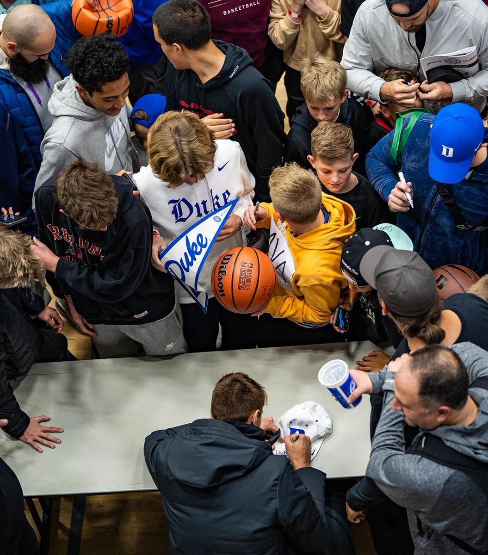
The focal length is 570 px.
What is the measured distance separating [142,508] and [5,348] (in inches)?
49.0

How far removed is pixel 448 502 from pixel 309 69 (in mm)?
2367

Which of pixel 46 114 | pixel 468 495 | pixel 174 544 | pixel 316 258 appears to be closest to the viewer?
pixel 468 495

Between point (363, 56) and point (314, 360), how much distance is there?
1.79 metres

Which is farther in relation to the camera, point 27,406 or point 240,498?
point 27,406

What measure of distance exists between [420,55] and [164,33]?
4.64ft

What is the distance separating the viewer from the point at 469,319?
209 cm

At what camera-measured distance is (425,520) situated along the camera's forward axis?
1892mm

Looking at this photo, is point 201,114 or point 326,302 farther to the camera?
point 201,114

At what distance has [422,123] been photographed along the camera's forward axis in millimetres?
2707

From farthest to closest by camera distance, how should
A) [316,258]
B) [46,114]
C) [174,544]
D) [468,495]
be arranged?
[46,114]
[316,258]
[174,544]
[468,495]

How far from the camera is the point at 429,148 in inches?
105

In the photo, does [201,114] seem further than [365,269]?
Yes

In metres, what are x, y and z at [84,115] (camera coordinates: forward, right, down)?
(2.93, -0.82, -0.83)

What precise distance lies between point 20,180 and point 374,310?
2.13 meters

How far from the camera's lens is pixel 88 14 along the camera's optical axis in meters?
3.42

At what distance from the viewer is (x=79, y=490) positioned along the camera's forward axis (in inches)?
104

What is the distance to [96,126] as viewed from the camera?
3006mm

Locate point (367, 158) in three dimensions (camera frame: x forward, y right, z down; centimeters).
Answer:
(306, 67, -64)

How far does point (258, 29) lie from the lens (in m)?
3.77

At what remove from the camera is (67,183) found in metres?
2.44

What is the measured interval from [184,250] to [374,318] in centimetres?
100

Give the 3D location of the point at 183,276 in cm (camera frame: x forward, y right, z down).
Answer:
(280, -30, 0)
